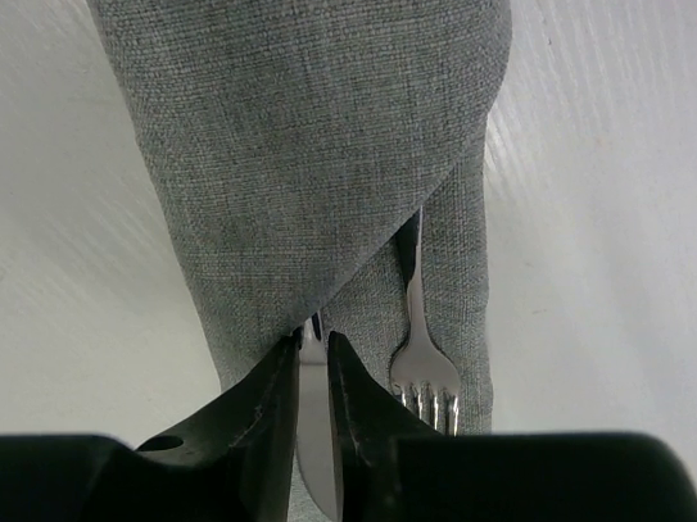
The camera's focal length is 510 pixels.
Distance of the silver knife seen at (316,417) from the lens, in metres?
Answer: Approximately 0.146 m.
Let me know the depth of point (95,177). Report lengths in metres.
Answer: Approximately 0.141 m.
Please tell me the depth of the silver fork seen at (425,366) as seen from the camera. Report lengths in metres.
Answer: Approximately 0.161 m.
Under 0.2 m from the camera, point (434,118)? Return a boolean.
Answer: True
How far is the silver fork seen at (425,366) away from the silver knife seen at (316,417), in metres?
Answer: Approximately 0.039 m.
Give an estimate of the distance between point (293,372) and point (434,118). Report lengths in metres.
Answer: Approximately 0.070 m.
